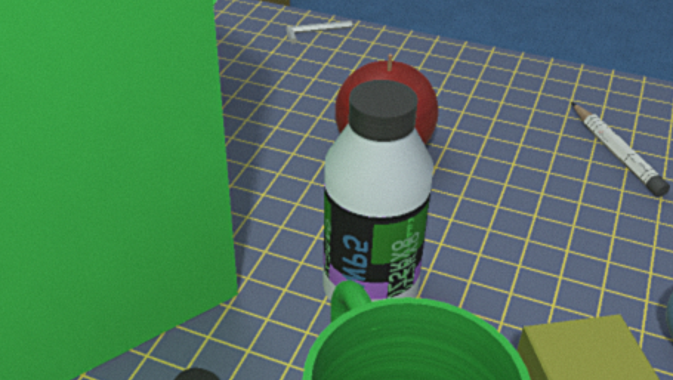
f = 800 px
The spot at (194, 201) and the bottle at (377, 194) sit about 8.3 centimeters from each other.
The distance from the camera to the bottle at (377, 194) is 35.8 centimeters.
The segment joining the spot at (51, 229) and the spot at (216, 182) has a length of 7.8 centimeters.
